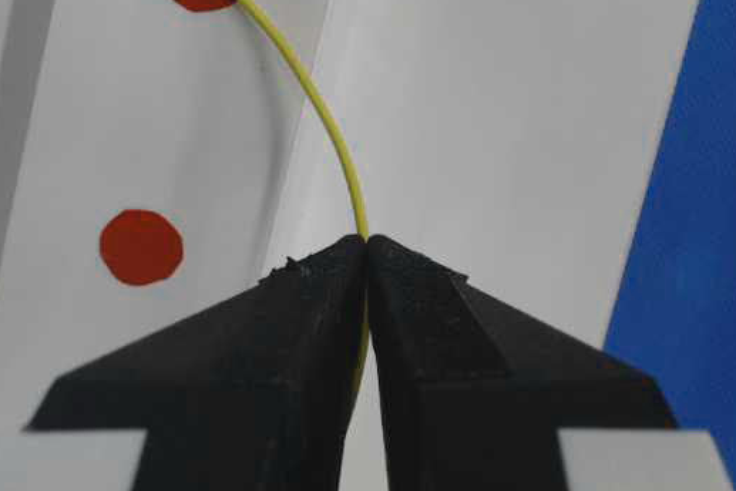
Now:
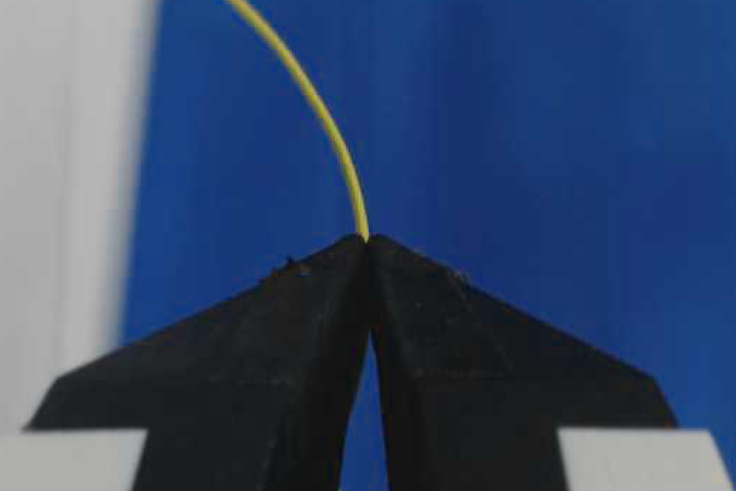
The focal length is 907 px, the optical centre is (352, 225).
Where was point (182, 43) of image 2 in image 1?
[628, 341]
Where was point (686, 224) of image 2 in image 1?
out of view
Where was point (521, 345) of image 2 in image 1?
on the gripper
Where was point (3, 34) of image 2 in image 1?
hidden
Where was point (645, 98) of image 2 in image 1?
out of view
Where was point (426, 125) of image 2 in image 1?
out of view
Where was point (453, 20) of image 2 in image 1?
out of view
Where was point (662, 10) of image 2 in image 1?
out of view
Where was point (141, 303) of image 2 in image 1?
out of view
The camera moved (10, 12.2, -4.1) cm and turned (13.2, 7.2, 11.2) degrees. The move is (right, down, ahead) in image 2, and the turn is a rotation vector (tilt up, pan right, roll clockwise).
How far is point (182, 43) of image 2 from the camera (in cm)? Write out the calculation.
Match in image 1: (628, 341)
Lens distortion: small
Without the rotation = (628, 341) rotated by (-13.2, -7.2, -11.2) degrees = (556, 508)
Parallax in y = 508 - 43 = 465 px
Pixels from centre = 508 - 225 = 283 px
Depth = (focal length × move down - pixels from centre × move ahead) / parallax = (907 × 12.2 - 283 × (-4.1)) / 465 = (11065.4 - (-1160.3)) / 465 = 12225.7 / 465 = 26.3 cm
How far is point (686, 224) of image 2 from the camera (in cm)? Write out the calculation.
Match in image 1: out of view, so can't triangulate
Estimated depth ≈ 27.9 cm
